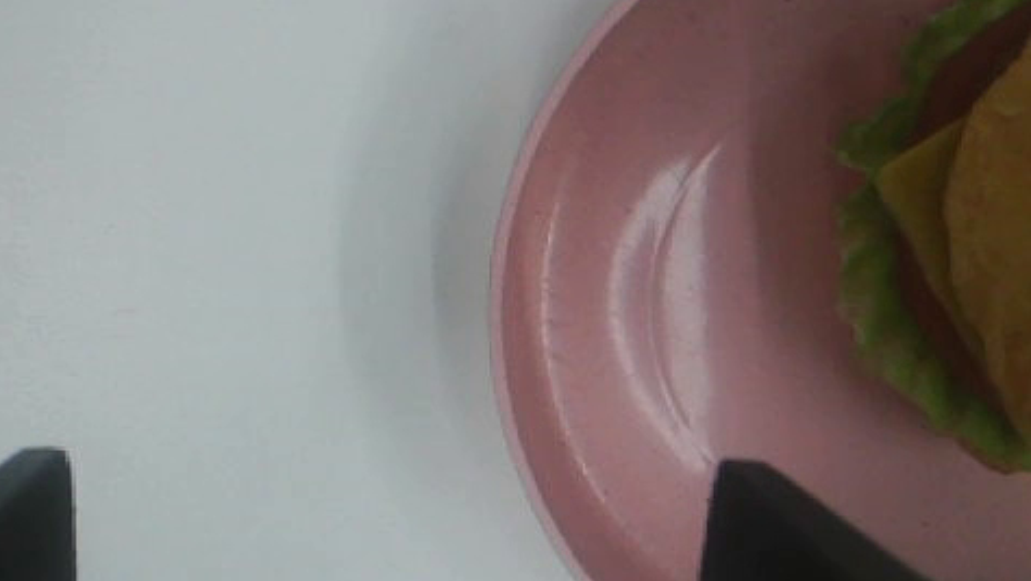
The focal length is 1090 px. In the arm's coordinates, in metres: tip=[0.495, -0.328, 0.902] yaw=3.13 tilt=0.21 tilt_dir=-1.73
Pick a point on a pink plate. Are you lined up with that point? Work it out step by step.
Pink plate: pixel (657, 268)
Where the gripper would land: (364, 286)
Error right in the picture ≈ 0.070 m
Error up in the picture ≈ 0.006 m
Picture right, in the arm's axes = (cos(yaw), sin(yaw)) = (cos(3.13), sin(3.13)) = (-1.000, 0.012)
Picture up, in the arm's axes = (-sin(yaw), cos(yaw)) = (-0.012, -1.000)
Move = error right × picture right + error up × picture up = 0.070 × (-1.000, 0.012) + 0.006 × (-0.012, -1.000) = (-0.070, -0.005) m
Target = tip + move = (0.495, -0.328) + (-0.070, -0.005) = (0.425, -0.333) m
Length of the move = √((-0.070)² + (-0.005)²) = 0.070 m
Lined up (within 0.02 m)? 0.070 ≥ 0.02, so no
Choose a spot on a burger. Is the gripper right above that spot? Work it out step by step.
Burger: pixel (1005, 225)
Where the gripper would land: (364, 286)
Error right in the picture ≈ 0.110 m
Error up in the picture ≈ 0.025 m
Picture right, in the arm's axes = (cos(yaw), sin(yaw)) = (cos(3.13), sin(3.13)) = (-1.000, 0.012)
Picture up, in the arm's axes = (-sin(yaw), cos(yaw)) = (-0.012, -1.000)
Move = error right × picture right + error up × picture up = 0.110 × (-1.000, 0.012) + 0.025 × (-0.012, -1.000) = (-0.110, -0.024) m
Target = tip + move = (0.495, -0.328) + (-0.110, -0.024) = (0.385, -0.352) m
Length of the move = √((-0.110)² + (-0.024)²) = 0.113 m
Lined up (within 0.02 m)? 0.113 ≥ 0.02, so no
